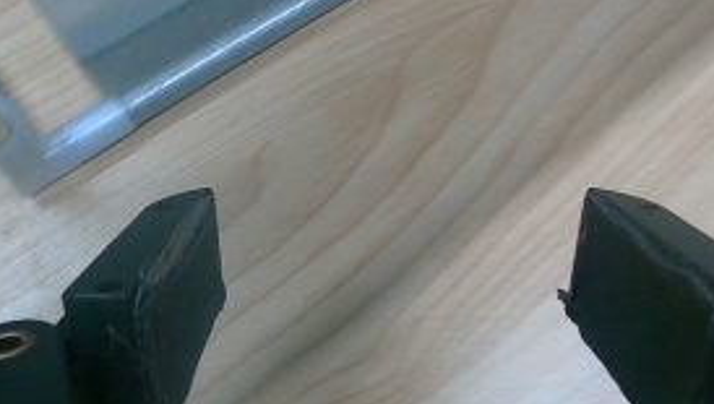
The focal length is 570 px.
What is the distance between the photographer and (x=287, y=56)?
180 millimetres

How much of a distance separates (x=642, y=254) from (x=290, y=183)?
102 mm

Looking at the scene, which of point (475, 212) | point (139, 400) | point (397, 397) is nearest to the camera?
point (139, 400)

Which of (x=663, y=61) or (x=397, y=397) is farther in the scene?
(x=663, y=61)

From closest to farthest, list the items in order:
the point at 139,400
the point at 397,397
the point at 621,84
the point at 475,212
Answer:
the point at 139,400
the point at 397,397
the point at 475,212
the point at 621,84

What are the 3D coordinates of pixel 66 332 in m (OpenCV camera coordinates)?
(-0.038, 0.017, 0.074)

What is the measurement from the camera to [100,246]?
154mm

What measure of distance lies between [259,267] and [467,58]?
0.094 meters

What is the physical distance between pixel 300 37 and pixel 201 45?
3.1cm

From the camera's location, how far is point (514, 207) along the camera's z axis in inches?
6.66

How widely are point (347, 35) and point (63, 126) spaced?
3.48 inches

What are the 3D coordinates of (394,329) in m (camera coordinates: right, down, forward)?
(0.010, 0.035, 0.153)

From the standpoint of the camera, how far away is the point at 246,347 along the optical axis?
5.84 inches

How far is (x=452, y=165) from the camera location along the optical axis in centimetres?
17.2

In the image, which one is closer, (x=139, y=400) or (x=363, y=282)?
(x=139, y=400)

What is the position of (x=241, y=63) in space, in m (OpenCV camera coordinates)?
(-0.035, -0.042, 0.177)

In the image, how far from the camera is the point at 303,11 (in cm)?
18.2

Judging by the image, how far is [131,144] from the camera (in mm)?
166

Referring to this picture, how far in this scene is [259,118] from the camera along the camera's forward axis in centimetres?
17.2

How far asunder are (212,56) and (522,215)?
10.3 centimetres

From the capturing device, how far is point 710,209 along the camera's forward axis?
6.88 inches

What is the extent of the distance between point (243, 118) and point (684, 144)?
5.48 inches

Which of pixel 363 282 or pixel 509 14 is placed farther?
pixel 509 14
